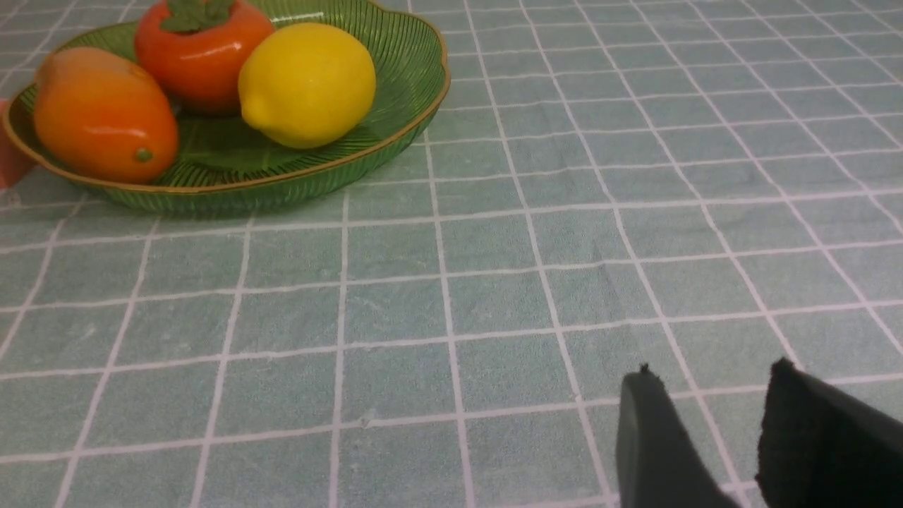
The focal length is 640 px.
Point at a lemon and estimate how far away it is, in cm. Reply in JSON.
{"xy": [308, 73], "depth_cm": 35.8}
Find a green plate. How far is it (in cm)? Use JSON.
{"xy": [217, 170], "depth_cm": 37.6}
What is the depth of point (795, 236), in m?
0.330
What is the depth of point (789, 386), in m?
0.107
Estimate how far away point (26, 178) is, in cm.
37.0
